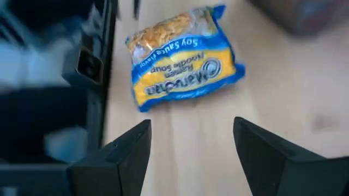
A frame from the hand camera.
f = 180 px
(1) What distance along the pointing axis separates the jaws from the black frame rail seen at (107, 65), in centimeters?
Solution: 18.3 cm
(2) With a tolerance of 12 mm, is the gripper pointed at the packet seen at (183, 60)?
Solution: no
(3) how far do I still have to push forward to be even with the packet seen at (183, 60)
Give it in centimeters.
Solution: 9.4 cm
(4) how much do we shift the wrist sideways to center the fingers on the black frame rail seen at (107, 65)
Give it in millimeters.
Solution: left by 118 mm
